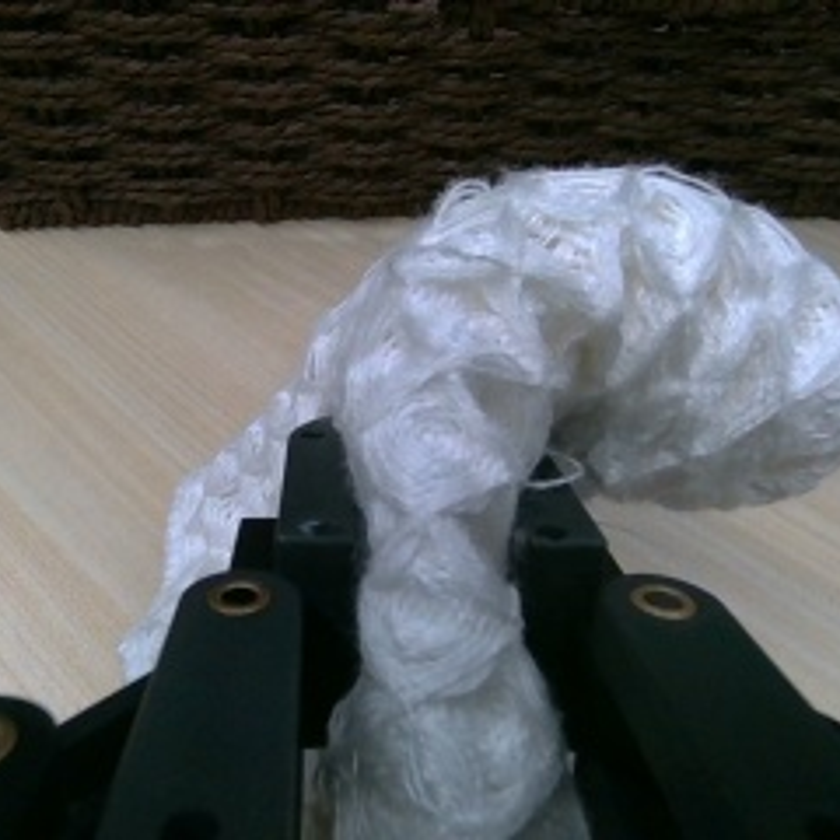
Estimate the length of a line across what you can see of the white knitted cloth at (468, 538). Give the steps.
True size ~ 7.3 cm
Edge pixels: (333, 728), (717, 194)
Apparent size = sqrt((717 - 333)**2 + (728 - 194)**2) = 658 px
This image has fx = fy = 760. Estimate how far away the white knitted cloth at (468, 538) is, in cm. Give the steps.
Distance = focal length * true size / apparent size = 760 * 7.3 / 658 = 8.4 cm
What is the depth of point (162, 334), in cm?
19.8
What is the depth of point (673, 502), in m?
0.098
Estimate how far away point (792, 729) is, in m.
0.054
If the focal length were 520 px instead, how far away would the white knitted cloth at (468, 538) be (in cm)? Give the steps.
Distance = focal length * true size / apparent size = 520 * 7.3 / 658 = 5.8 cm
